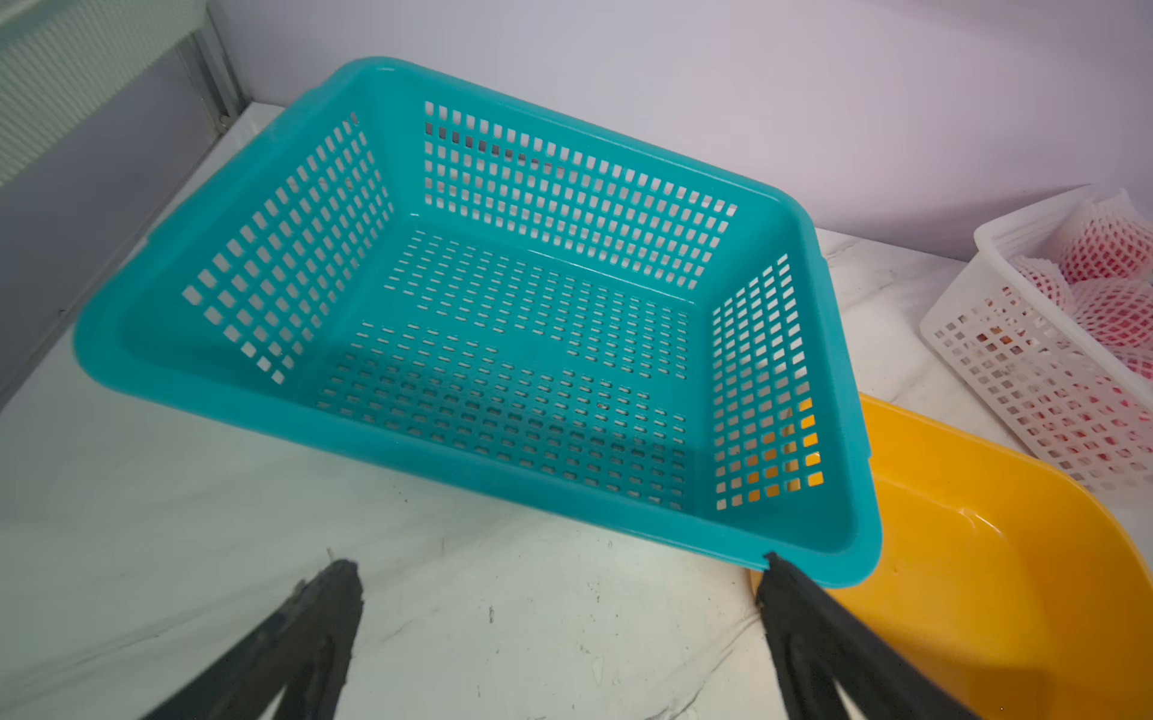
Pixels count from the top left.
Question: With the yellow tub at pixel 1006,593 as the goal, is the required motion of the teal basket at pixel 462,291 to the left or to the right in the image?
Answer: right

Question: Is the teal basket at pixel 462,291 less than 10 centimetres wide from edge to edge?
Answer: nope

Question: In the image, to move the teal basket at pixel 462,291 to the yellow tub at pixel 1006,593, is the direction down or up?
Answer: down

